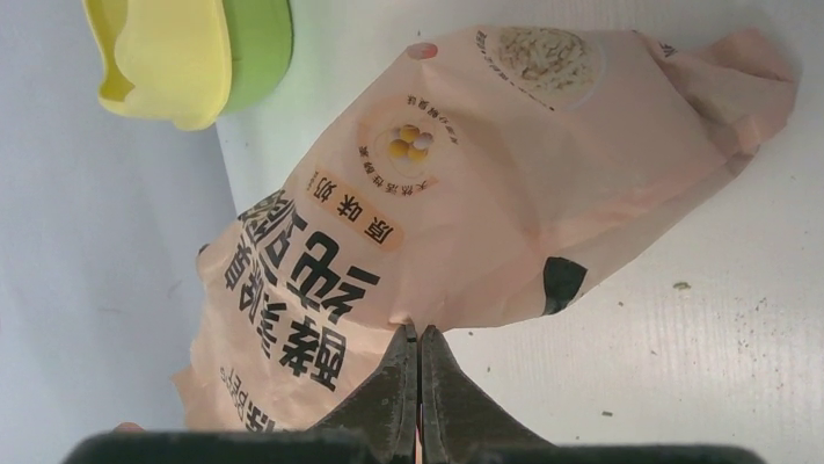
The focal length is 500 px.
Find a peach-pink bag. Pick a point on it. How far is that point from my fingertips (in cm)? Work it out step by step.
Where the fingertips would meet: at (420, 335), depth ≈ 14.9 cm
Peach-pink bag: at (536, 142), depth ≈ 16.1 cm
Forward = object depth − fingertip depth = 16.1 − 14.9 = 1.2 cm
Right of the fingertips ≈ 3.7 cm
Down from the fingertips ≈ -6.1 cm
Distance = √(forward² + right² + down²) = √(1.2² + 3.7² + (-6.1)²) = 7.2 cm
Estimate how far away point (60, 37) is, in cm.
71.5
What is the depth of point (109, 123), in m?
0.761
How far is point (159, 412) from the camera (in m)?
0.853
